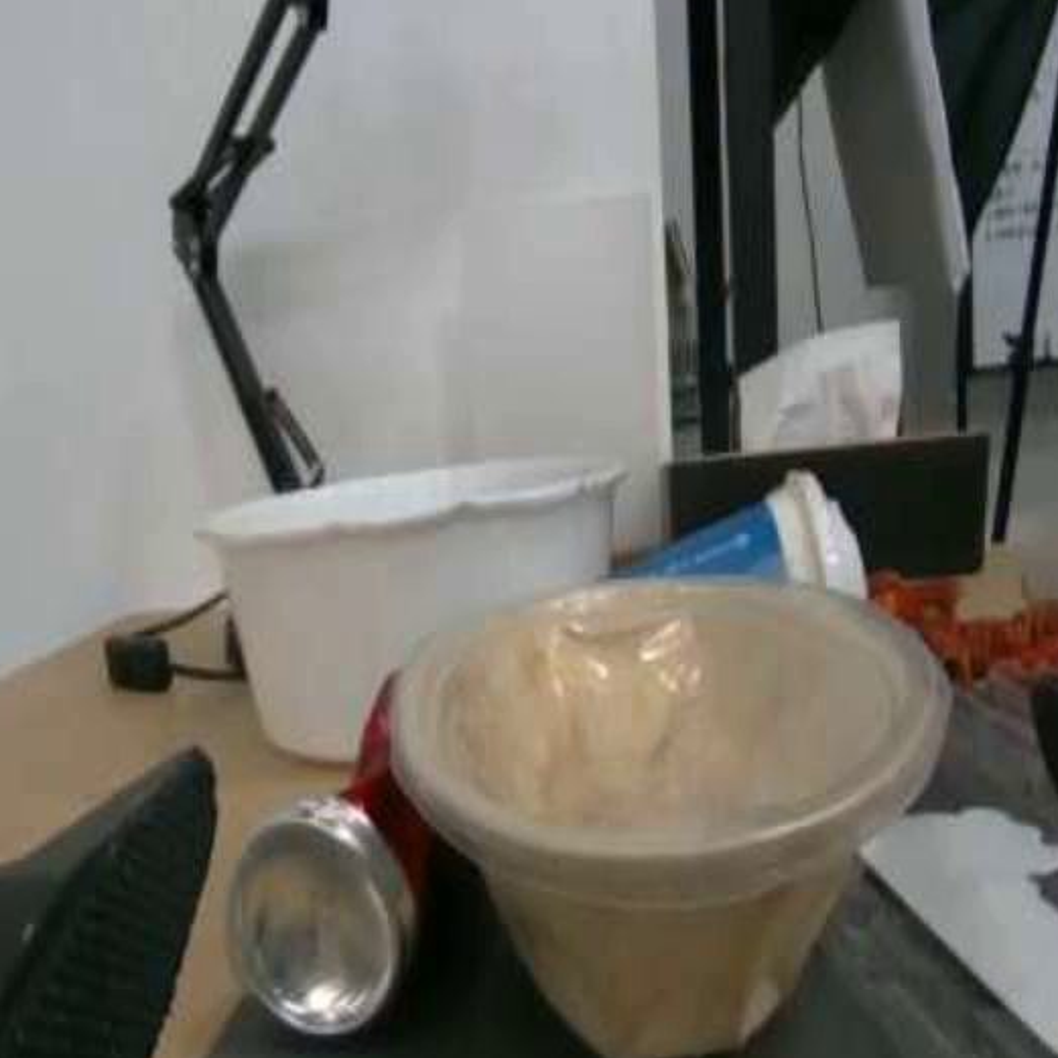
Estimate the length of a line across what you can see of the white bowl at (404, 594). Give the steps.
Real size ≈ 18.1 cm
Opposite edges: (243, 650), (612, 524)
Apparent size = √((612 - 243)² + (650 - 524)²) = 390 px
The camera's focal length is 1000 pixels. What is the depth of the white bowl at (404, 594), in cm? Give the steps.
Depth = focal length × real size / apparent size = 1000 × 18.1 / 390 = 46.4 cm
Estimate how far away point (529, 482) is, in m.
0.60
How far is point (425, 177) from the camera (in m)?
0.80
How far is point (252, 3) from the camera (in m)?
0.78
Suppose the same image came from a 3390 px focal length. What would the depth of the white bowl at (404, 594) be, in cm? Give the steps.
Depth = focal length × real size / apparent size = 3390 × 18.1 / 390 = 157.3 cm
